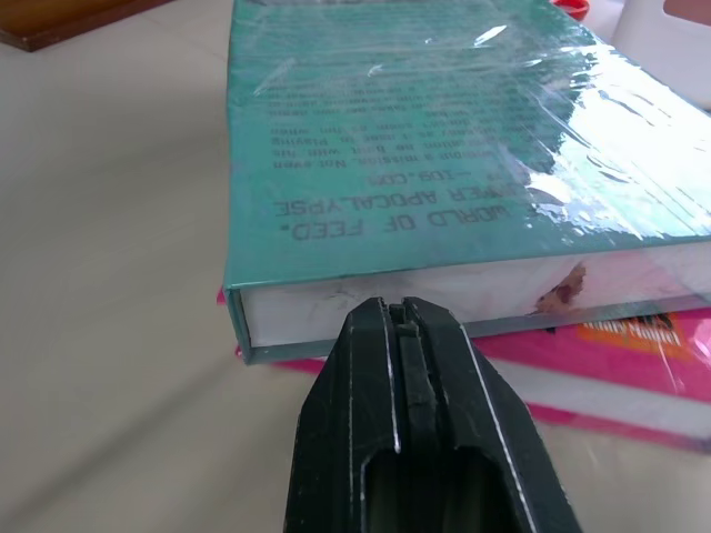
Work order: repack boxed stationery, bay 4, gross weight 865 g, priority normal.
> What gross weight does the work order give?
The work order gives a gross weight of 865 g.
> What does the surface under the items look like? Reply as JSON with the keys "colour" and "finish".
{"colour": "off-white", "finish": "smooth"}
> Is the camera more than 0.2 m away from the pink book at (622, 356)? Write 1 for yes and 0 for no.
0
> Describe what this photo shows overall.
A black gripper points towards two thick items stacked on a pale, smooth surface. The top one is a teal book with printed text, covered in clear plastic, and a bright pink one lies beneath it. Parts of a brown object and a white object show at the upper edges.
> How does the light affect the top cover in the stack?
Bright light reflects off its shiny plastic wrap and leaves a strong glare on the right side.
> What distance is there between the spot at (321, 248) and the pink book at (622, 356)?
0.081 m
